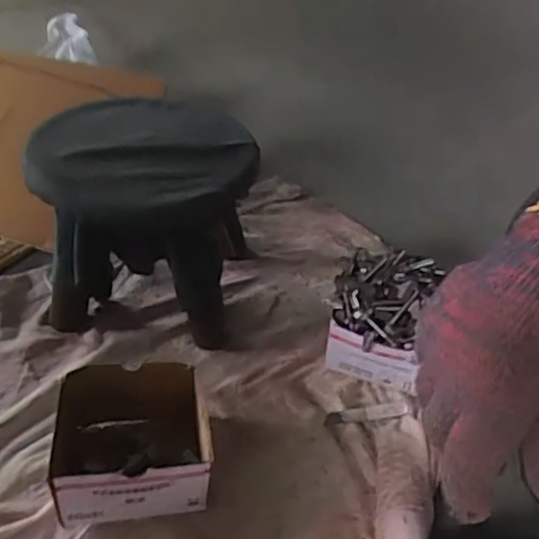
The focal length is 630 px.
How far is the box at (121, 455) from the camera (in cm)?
64.0
